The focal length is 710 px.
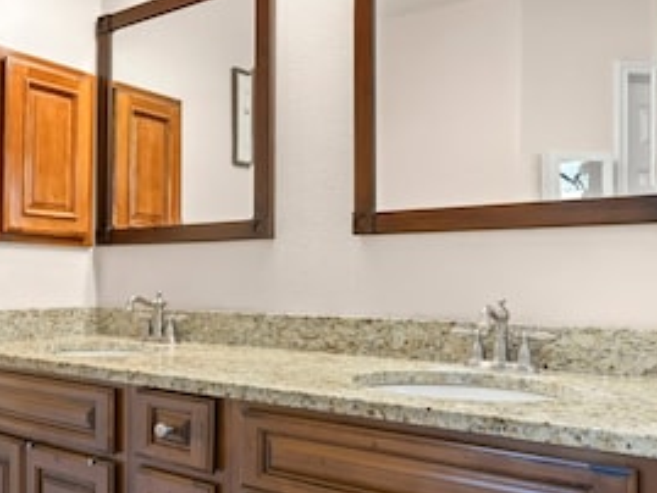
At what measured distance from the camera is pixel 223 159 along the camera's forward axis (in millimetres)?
2045

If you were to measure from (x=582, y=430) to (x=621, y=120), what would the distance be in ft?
2.62

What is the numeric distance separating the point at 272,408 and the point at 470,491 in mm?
370

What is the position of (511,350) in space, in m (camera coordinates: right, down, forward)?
(0.38, 0.22, 1.56)

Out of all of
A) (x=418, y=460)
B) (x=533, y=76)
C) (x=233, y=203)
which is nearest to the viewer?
(x=418, y=460)

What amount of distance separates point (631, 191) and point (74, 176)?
1.56 m

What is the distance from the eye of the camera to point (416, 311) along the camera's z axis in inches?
67.9

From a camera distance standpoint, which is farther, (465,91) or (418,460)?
(465,91)

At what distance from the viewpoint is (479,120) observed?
1699 mm

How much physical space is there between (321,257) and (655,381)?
32.2 inches

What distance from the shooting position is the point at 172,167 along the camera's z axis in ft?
7.03

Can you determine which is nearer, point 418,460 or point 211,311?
point 418,460

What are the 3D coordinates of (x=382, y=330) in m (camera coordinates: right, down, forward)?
(0.12, 0.21, 1.75)

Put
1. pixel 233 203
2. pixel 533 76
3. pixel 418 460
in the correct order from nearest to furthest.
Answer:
1. pixel 418 460
2. pixel 533 76
3. pixel 233 203

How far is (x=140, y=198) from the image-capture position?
2201mm

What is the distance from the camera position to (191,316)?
2058mm

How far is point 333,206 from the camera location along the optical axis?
1.86 m

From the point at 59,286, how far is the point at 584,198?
1516 millimetres

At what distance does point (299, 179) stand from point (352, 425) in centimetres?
91

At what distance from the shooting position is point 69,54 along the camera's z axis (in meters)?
2.23

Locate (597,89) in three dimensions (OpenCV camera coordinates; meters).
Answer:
(0.54, -0.32, 1.57)

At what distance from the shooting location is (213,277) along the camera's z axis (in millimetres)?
2058
